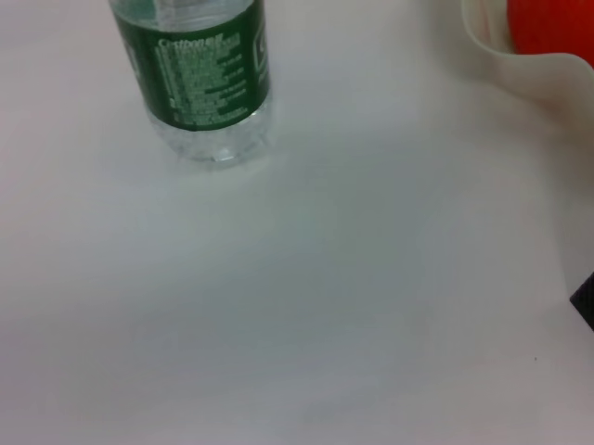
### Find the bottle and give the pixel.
x=197, y=83

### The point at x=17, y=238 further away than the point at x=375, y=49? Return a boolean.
False

